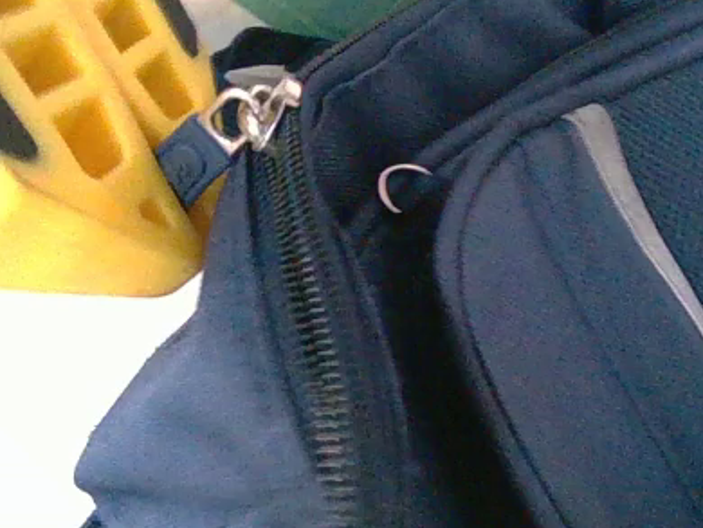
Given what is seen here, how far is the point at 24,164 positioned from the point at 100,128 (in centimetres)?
1.7

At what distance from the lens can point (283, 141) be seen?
111mm

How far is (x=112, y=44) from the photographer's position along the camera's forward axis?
0.118 metres

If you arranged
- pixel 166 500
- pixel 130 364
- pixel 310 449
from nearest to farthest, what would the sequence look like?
pixel 310 449 < pixel 166 500 < pixel 130 364

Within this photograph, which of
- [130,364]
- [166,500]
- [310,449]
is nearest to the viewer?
[310,449]

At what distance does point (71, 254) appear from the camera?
0.115 m

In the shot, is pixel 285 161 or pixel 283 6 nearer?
pixel 285 161

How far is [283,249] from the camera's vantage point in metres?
0.106

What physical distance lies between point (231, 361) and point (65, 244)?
3.1cm

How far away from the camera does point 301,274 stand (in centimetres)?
10.4

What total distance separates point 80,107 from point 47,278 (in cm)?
2.8

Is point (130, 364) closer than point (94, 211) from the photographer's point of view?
No

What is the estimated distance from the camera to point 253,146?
0.374ft

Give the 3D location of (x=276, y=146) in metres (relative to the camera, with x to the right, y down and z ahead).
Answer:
(-0.011, -0.018, 0.111)

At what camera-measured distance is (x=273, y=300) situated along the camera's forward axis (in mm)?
105

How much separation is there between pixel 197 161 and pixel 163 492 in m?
0.055

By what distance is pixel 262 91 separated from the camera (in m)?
0.114

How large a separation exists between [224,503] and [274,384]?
24 mm

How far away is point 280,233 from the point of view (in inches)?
4.23

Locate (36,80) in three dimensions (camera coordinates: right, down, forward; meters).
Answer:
(-0.045, -0.027, 0.110)

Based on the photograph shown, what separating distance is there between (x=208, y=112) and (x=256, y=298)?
33mm

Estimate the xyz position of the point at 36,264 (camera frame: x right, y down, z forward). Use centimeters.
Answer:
(-4.8, 0.0, 11.5)
